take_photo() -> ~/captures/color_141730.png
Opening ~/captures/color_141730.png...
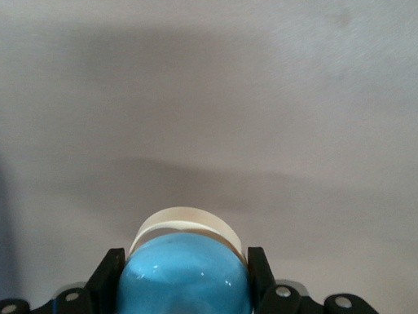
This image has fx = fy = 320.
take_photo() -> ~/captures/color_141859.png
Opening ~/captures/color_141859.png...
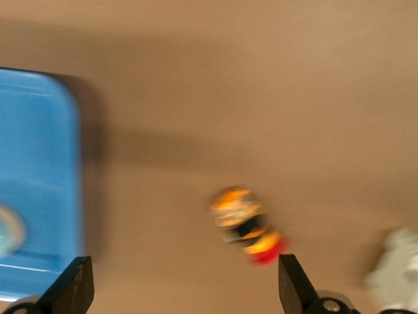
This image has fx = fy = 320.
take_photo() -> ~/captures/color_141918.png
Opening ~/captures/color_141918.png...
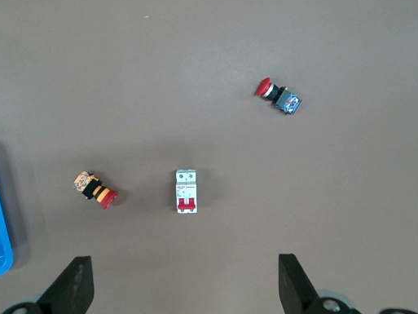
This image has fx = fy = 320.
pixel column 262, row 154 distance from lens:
61.9 cm
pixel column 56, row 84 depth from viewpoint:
57.7 cm
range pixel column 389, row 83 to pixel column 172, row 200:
48.0 cm
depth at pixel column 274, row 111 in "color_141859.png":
30.0 cm
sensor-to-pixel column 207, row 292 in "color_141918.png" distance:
66.2 cm
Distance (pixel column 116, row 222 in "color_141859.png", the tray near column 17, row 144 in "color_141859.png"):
13.2 cm
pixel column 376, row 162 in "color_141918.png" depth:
63.3 cm
